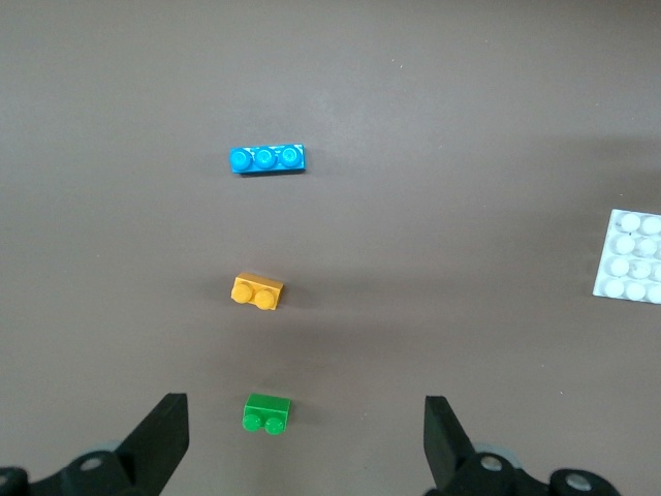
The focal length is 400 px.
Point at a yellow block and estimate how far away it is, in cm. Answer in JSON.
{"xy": [255, 289], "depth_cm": 54.1}
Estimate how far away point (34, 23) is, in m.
0.520
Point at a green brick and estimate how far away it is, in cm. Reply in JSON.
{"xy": [266, 412], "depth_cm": 56.8}
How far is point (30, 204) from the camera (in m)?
0.558
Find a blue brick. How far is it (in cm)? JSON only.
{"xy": [274, 159], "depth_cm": 50.5}
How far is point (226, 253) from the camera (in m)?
0.572
